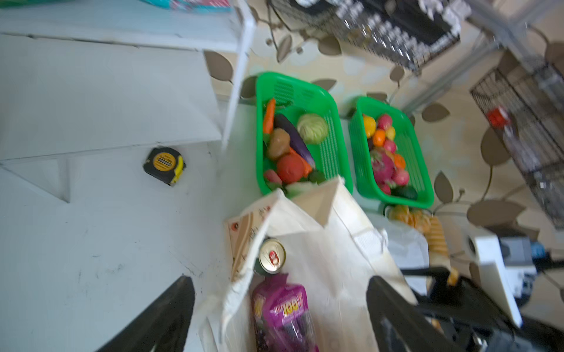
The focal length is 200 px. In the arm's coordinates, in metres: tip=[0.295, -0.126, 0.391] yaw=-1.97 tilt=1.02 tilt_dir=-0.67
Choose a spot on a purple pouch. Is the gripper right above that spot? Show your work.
Purple pouch: pixel (283, 318)
Going straight down, the gripper lands at: (236, 290)
Offset right in the picture ≈ 0.110 m
Offset up in the picture ≈ -0.038 m
Picture right, in the arm's axes = (cos(yaw), sin(yaw)) = (cos(-1.97), sin(-1.97)) = (-0.389, -0.921)
Picture up, in the arm's axes = (-sin(yaw), cos(yaw)) = (0.921, -0.389)
Move = offset right · picture right + offset up · picture up = 0.110 · (-0.389, -0.921) + (-0.038) · (0.921, -0.389) = (-0.078, -0.087) m
Target = tip + move = (0.295, -0.126) + (-0.078, -0.087) = (0.217, -0.213) m
Length of the move = √((-0.078)² + (-0.087)²) = 0.117 m
Lined up (within 0.02 m)? 0.117 ≥ 0.02, so no
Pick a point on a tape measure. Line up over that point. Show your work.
Tape measure: pixel (165, 165)
Going straight down, the gripper lands at: (236, 290)
Offset right in the picture ≈ -0.128 m
Offset up in the picture ≈ 0.225 m
Picture right, in the arm's axes = (cos(yaw), sin(yaw)) = (cos(-1.97), sin(-1.97)) = (-0.389, -0.921)
Picture up, in the arm's axes = (-sin(yaw), cos(yaw)) = (0.921, -0.389)
Move = offset right · picture right + offset up · picture up = -0.128 · (-0.389, -0.921) + 0.225 · (0.921, -0.389) = (0.257, 0.030) m
Target = tip + move = (0.295, -0.126) + (0.257, 0.030) = (0.552, -0.096) m
Length of the move = √(0.257² + 0.030²) = 0.259 m
Lined up before the move (within 0.02 m)? 0.259 ≥ 0.02, so no
